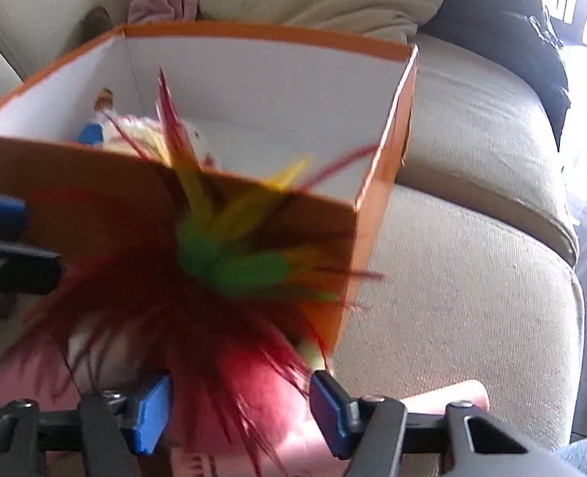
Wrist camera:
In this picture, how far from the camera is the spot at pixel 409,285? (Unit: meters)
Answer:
0.277
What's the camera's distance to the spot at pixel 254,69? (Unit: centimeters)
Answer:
35.1
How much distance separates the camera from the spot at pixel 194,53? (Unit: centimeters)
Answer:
35.7
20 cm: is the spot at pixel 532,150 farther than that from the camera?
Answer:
Yes
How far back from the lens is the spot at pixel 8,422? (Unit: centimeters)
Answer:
6.5
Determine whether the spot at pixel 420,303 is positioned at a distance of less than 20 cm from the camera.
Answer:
No
